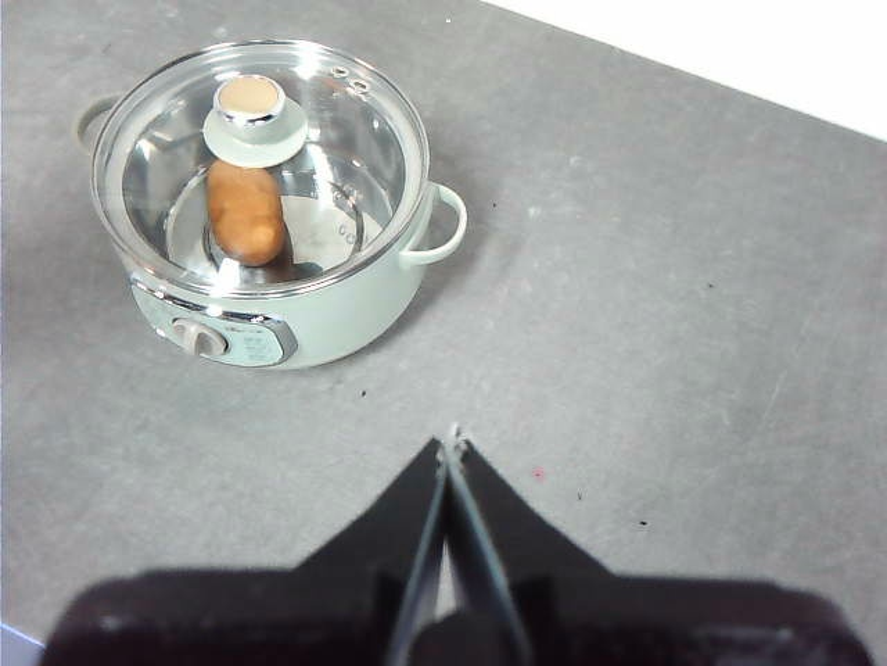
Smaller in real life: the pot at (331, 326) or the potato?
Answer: the potato
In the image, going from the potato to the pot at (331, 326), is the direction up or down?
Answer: down
